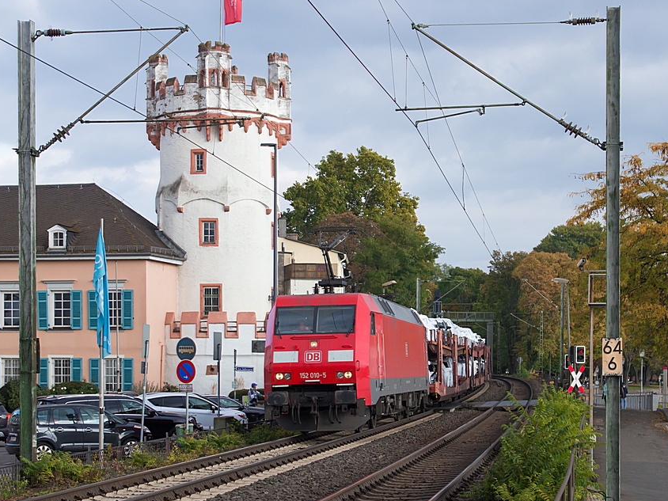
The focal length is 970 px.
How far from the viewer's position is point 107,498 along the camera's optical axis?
14388 mm

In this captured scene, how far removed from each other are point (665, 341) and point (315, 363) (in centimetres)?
2026

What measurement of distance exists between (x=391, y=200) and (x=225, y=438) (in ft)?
186

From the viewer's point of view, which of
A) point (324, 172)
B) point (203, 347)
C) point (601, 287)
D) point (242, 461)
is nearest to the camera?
point (242, 461)

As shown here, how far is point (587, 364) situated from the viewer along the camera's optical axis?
49721 mm

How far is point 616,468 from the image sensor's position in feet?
41.3

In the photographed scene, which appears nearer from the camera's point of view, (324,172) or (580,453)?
(580,453)

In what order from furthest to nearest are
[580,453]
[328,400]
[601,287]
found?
[601,287]
[328,400]
[580,453]

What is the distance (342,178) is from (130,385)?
35.2m

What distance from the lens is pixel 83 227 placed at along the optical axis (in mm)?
50135

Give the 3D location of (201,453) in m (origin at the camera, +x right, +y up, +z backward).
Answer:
(-2.80, -4.28, -20.64)

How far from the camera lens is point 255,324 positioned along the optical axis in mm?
51297

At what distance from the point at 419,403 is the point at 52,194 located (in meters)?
27.3

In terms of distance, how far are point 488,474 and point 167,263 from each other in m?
38.5

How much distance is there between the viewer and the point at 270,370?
23394 millimetres

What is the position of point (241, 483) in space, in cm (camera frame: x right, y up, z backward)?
(-153, -385, -1607)

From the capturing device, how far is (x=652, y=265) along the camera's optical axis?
38.4m

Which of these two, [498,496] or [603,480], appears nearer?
[498,496]

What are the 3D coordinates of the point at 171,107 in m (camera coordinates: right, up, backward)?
(-8.61, 7.60, -52.07)

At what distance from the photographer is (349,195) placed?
7926 cm

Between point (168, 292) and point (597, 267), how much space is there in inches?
887

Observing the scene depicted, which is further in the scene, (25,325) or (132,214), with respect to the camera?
(132,214)

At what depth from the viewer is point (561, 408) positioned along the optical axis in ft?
49.0
